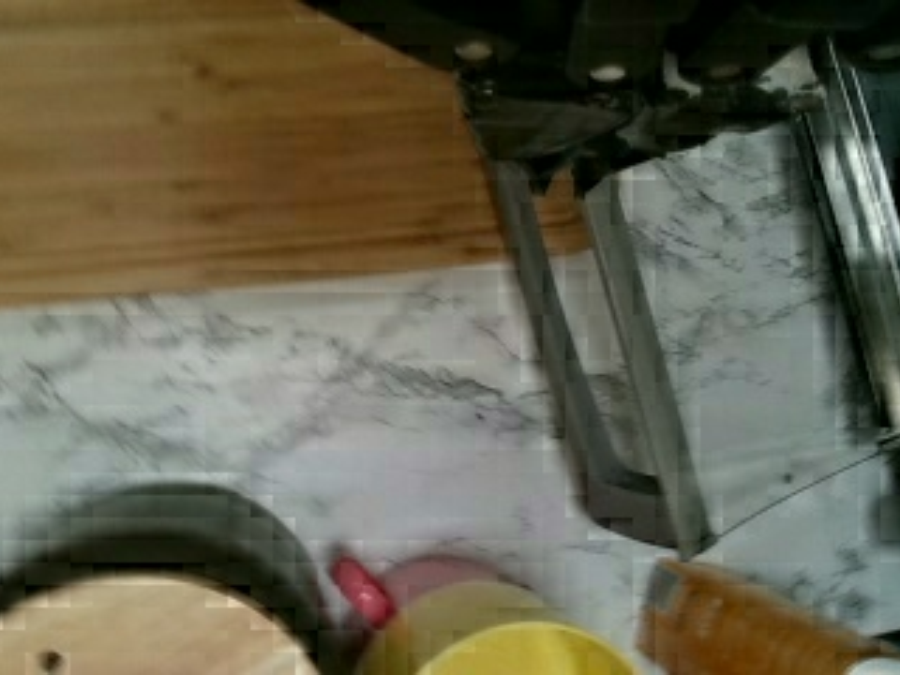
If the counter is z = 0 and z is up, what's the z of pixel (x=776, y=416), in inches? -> Roughly 0.0 inches
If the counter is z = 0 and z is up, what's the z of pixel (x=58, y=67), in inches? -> Roughly 0.6 inches
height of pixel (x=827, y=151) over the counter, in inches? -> Roughly 1.4 inches
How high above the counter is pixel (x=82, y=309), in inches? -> Roughly 0.0 inches
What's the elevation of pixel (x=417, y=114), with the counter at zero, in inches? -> Roughly 0.6 inches
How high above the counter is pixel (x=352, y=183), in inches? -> Roughly 0.6 inches
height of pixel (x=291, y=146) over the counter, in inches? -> Roughly 0.6 inches
